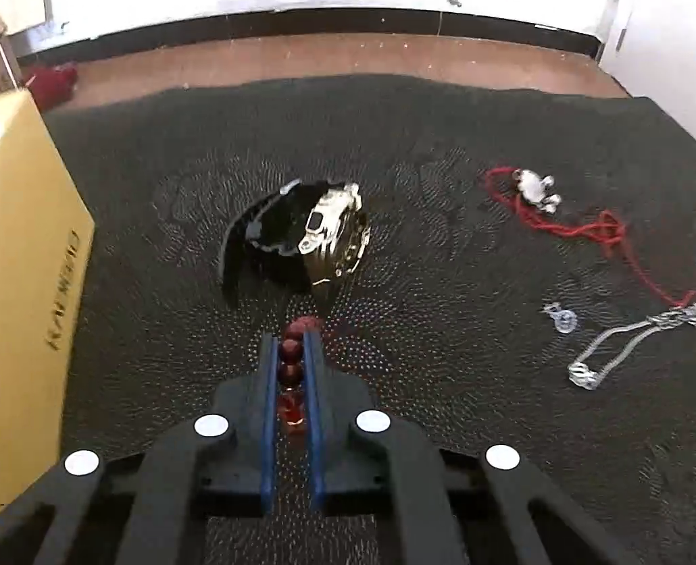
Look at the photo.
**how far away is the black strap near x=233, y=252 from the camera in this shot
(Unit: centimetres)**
Roughly 21.3 cm from the viewpoint.

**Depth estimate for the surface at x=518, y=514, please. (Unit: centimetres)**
About 6.0 cm from the camera.

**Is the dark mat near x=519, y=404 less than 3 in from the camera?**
Nope.

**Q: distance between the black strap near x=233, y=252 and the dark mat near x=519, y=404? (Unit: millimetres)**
My estimate is 171 mm.

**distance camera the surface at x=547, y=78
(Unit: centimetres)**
Close to 129.4 cm.

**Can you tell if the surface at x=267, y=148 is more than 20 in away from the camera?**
Nope.

